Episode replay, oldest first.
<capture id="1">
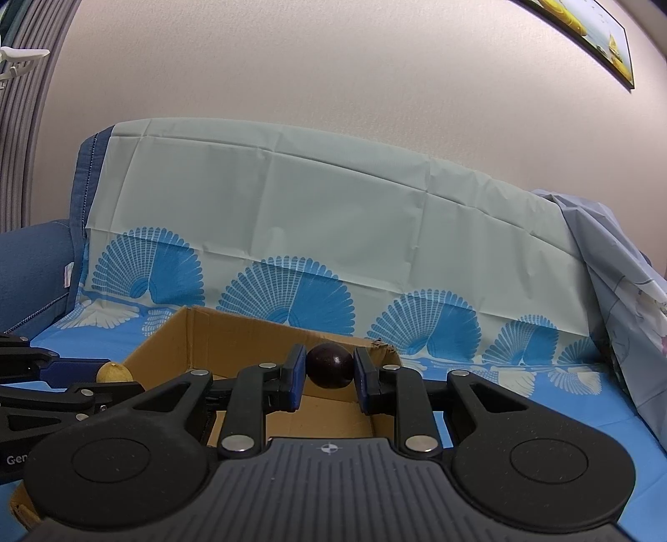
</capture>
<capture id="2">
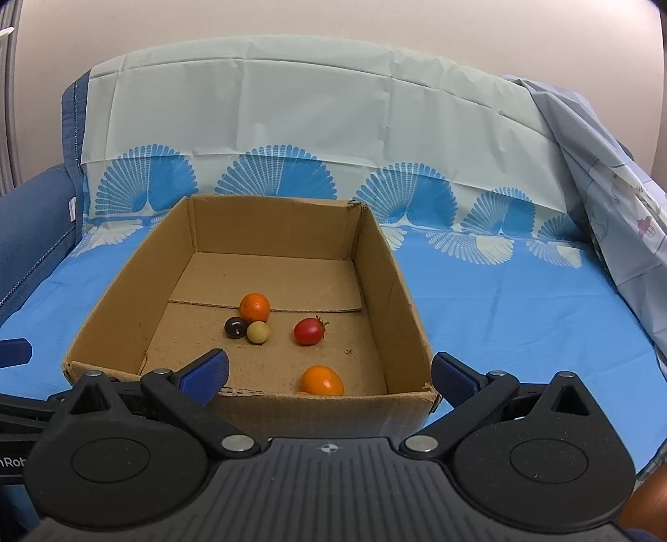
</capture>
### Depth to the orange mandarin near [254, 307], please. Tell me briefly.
About 36.0 cm.

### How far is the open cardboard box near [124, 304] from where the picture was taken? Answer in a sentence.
It's 26.8 cm away.

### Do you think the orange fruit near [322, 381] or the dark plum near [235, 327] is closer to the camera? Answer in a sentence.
The nearer one is the orange fruit.

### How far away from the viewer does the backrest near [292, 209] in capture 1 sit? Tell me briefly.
Around 58.6 cm.

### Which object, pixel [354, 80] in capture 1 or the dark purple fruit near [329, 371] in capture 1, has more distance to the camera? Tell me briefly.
Looks like pixel [354, 80] in capture 1.

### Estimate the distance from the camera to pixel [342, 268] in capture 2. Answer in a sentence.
It's roughly 49.3 cm from the lens.

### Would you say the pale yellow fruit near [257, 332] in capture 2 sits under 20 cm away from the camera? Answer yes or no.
No

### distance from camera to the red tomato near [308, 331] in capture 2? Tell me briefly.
34.7 cm from the camera.

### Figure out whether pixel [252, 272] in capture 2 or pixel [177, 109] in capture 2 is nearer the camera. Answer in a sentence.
I'd say pixel [252, 272] in capture 2.

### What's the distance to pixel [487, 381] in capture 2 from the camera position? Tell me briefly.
8.8 cm or so.

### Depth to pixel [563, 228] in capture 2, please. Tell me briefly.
Around 76.8 cm.

